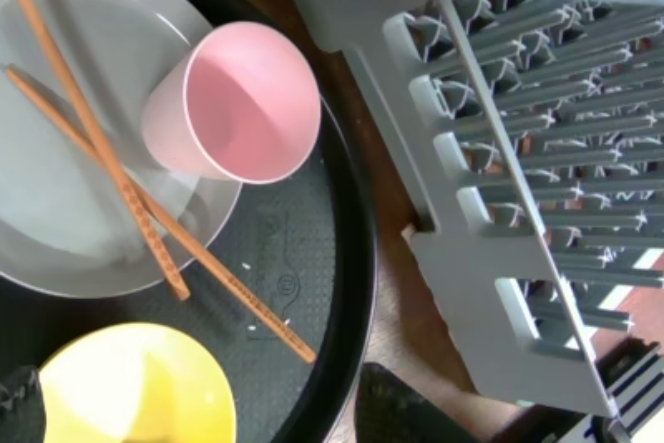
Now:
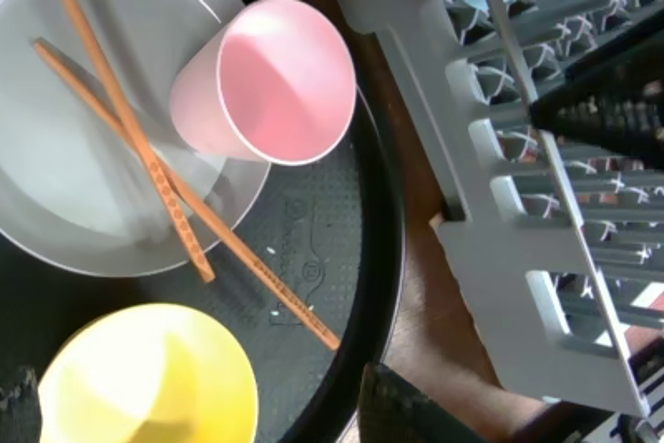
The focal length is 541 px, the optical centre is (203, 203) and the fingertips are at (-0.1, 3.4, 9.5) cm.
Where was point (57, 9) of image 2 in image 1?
[27, 35]
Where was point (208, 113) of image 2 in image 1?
[180, 134]
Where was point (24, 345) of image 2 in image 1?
[1, 369]
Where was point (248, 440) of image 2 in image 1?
out of view
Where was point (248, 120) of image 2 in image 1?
[217, 141]
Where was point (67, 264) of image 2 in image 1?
[42, 287]
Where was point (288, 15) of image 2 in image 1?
[252, 38]
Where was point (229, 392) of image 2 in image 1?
[208, 409]
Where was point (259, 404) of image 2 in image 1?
[238, 419]
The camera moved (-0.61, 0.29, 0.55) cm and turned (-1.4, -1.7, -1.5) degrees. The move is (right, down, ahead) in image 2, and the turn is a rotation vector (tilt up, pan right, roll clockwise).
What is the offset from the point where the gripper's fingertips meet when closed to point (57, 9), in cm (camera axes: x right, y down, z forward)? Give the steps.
In image 1: (27, 35)
Lens distortion: small
Corrected for the turn = (27, 35) rotated by (1.4, 1.7, 1.5) degrees = (48, 18)
Shift in x = 48 − 57 = -9 px, too small to triangulate
Estimated depth ≈ 28.9 cm
Right of the camera = (x − centre x) × depth ÷ focal length = (57 − 203) × 28.9 ÷ 541 = -7.8 cm
Down from the camera = (y − centre y) × depth ÷ focal length = (9 − 203) × 28.9 ÷ 541 = -10.4 cm
From the fingertips = (right, down, depth) − fingertips = (-7.8, -10.4, 28.9) − (-0.1, 3.4, 9.5) = (-7.7, -13.8, 19.4) cm
If I closed now, would that point be between the fingertips? no
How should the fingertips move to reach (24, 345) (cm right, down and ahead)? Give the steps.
In image 1: (1, 369)
Lens distortion: small
Corrected for the turn = (1, 369) rotated by (1.4, 1.7, 1.5) degrees = (16, 348)
Shift in x = 16 − 24 = -8 px, too small to triangulate
Estimated depth ≈ 28.8 cm
Right of the camera = (x − centre x) × depth ÷ focal length = (24 − 203) × 28.8 ÷ 541 = -9.5 cm
Down from the camera = (y − centre y) × depth ÷ focal length = (345 − 203) × 28.8 ÷ 541 = 7.6 cm
From the fingertips = (right, down, depth) − fingertips = (-9.5, 7.6, 28.8) − (-0.1, 3.4, 9.5) = (-9.4, 4.2, 19.3) cm
If I closed now, would that point be between the fingertips? no
